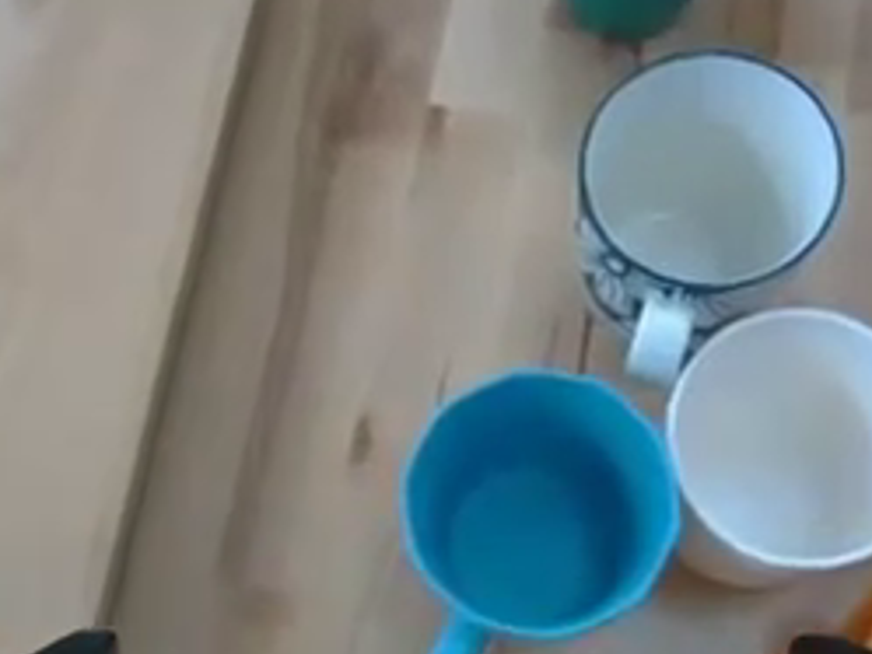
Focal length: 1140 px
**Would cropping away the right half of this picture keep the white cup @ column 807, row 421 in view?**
No

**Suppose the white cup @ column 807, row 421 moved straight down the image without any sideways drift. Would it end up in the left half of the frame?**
No

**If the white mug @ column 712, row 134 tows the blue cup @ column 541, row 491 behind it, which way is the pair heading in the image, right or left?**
Right

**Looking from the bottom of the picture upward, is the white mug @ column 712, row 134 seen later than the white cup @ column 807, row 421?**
Yes

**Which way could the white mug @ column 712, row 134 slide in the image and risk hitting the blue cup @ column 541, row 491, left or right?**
Left

